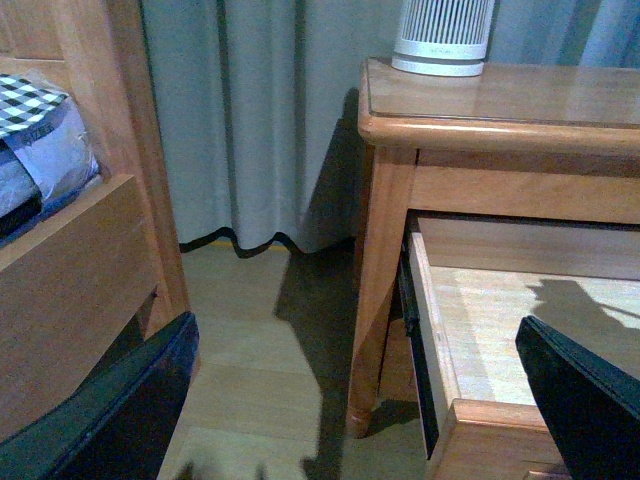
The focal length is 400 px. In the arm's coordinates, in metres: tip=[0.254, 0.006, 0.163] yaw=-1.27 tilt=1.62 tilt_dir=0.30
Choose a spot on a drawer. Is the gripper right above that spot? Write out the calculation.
Drawer: pixel (483, 274)
Spot straight below the gripper: below the picture
Error right in the picture ≈ 0.165 m
Error up in the picture ≈ 0.268 m
Picture right, in the arm's axes = (cos(yaw), sin(yaw)) = (cos(-1.27), sin(-1.27)) = (0.296, -0.955)
Picture up, in the arm's axes = (-sin(yaw), cos(yaw)) = (0.955, 0.296)
Move = error right * picture right + error up * picture up = 0.165 * (0.296, -0.955) + 0.268 * (0.955, 0.296) = (0.305, -0.078) m
Goal = tip + move = (0.254, 0.006) + (0.305, -0.078) = (0.559, -0.072) m
Distance to move = sqrt(0.305^2 + (-0.078)^2) = 0.315 m
Lined up (within 0.02 m)? 0.315 >= 0.02, so no
